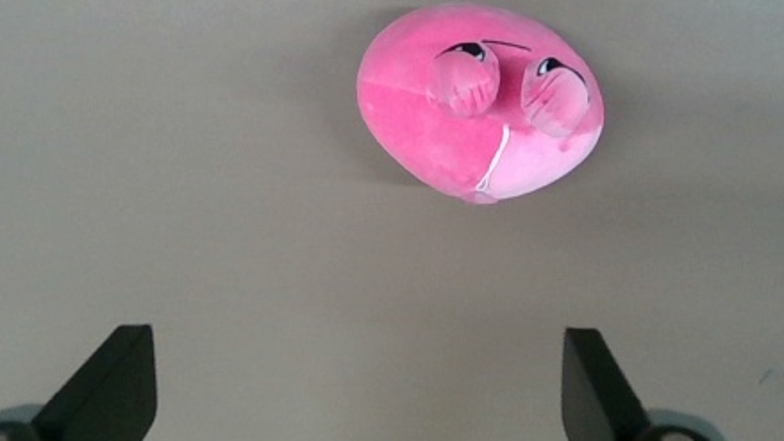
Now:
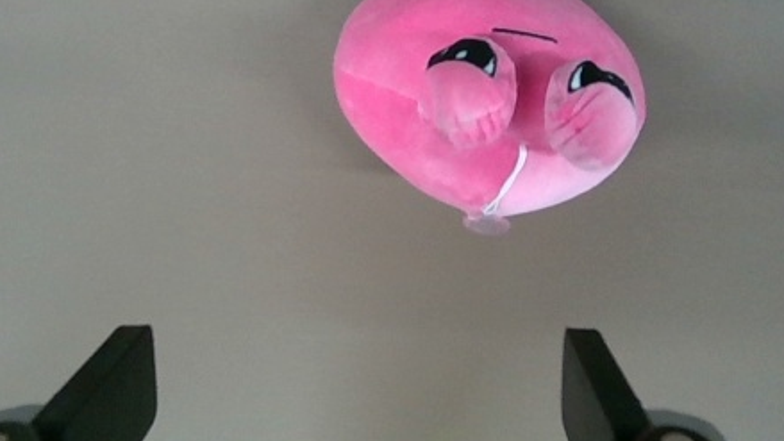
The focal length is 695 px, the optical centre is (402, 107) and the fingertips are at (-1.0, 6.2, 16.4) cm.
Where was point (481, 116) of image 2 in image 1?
[473, 87]
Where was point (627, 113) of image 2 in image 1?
[581, 88]
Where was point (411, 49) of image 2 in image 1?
[420, 56]
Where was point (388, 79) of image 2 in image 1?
[402, 81]
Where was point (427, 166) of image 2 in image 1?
[432, 153]
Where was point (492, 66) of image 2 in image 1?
[481, 56]
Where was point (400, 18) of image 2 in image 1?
[411, 37]
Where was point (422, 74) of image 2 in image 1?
[429, 69]
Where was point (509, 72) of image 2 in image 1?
[494, 62]
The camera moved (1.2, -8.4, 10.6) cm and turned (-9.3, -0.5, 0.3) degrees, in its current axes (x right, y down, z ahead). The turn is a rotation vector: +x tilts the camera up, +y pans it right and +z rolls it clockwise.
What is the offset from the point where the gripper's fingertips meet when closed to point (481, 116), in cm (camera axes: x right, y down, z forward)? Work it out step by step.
Same point in image 1: (473, 87)
Lens distortion: small
With the camera's turn undone = (473, 87) rotated by (9.3, 0.5, -0.3) degrees = (480, -28)
Disparity in y = -28 - 116 = -144 px
Pixels from centre = -28 - 107 = -135 px
Depth = (focal length * move down - pixels from centre * move ahead) / disparity = (695 * (-8.4) - (-135) * 10.6) / (-144) = (-5838 - (-1431)) / (-144) = -4407 / (-144) = 30.6 cm
Right of the camera = (x - centre x) * depth / focal length = (481 - 402) * 30.6 / 695 = 3.5 cm
Down from the camera = (y - centre y) * depth / focal length = (116 - 107) * 30.6 / 695 = 0.4 cm
From the fingertips = (right, down, depth) - fingertips = (3.5, 0.4, 30.6) - (-1.0, 6.2, 16.4) = (4.5, -5.8, 14.2) cm
Would the fingertips close on that exact spot? no
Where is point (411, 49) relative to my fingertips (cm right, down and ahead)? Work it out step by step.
Same point in image 1: (420, 56)
Lens distortion: small
With the camera's turn undone = (420, 56) rotated by (9.3, 0.5, -0.3) degrees = (426, -60)
Disparity in y = -60 - 49 = -109 px
Pixels from centre = -60 - 107 = -167 px
Depth = (focal length * move down - pixels from centre * move ahead) / disparity = (695 * (-8.4) - (-167) * 10.6) / (-109) = (-5838 - (-1770.2)) / (-109) = -4067.8 / (-109) = 37.3 cm
Right of the camera = (x - centre x) * depth / focal length = (411 - 402) * 37.3 / 695 = 0.5 cm
Down from the camera = (y - centre y) * depth / focal length = (49 - 107) * 37.3 / 695 = -3.1 cm
From the fingertips = (right, down, depth) - fingertips = (0.5, -3.1, 37.3) - (-1.0, 6.2, 16.4) = (1.5, -9.3, 20.9) cm
Would the fingertips close on that exact spot? no
